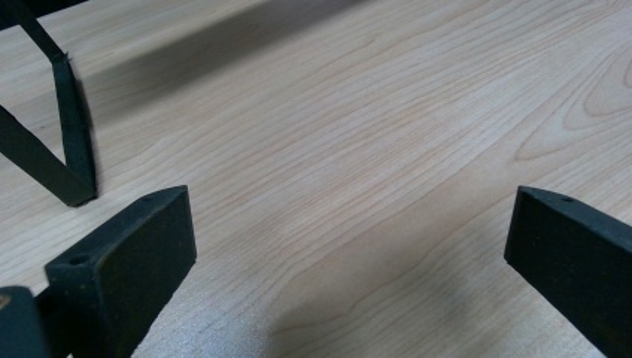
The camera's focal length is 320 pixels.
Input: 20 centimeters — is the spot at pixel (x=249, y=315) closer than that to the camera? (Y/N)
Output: Y
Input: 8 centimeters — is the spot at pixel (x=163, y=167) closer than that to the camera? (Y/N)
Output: N
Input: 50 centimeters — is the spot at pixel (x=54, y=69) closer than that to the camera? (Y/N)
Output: Y
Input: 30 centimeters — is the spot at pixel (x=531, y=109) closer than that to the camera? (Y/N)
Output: Y
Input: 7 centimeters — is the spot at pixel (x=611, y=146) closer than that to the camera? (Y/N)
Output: N
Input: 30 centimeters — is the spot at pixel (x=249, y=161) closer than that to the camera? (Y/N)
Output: Y
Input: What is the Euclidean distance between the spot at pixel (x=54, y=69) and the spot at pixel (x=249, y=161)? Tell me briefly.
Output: It comes to 17.3 centimeters.
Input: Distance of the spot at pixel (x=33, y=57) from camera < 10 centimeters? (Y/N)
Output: N
